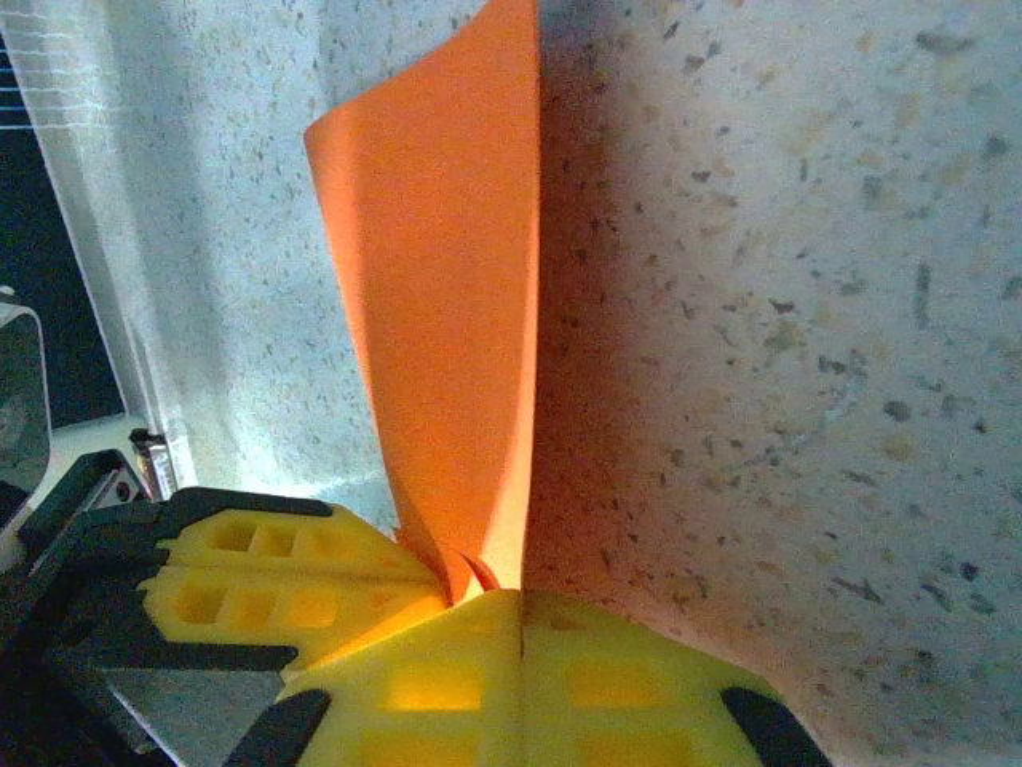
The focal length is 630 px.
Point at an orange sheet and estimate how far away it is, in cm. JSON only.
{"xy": [423, 163], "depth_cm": 10.9}
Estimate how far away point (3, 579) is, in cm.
13.5
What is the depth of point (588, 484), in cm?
10.4
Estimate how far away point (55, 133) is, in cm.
49.2
